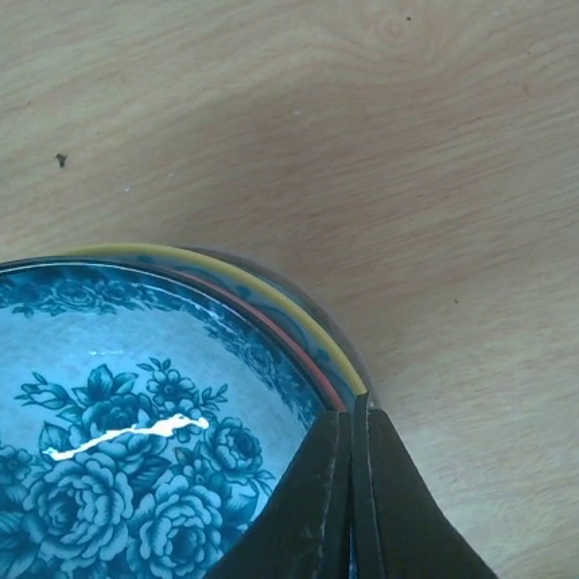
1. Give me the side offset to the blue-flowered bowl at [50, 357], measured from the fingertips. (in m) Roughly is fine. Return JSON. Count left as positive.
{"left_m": 0.07}
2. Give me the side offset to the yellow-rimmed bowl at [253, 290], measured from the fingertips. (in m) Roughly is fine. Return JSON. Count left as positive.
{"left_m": 0.02}
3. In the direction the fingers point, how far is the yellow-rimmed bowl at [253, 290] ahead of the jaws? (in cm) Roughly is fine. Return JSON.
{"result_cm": 3}
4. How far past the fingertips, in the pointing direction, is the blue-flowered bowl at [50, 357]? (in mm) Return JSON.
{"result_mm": 25}
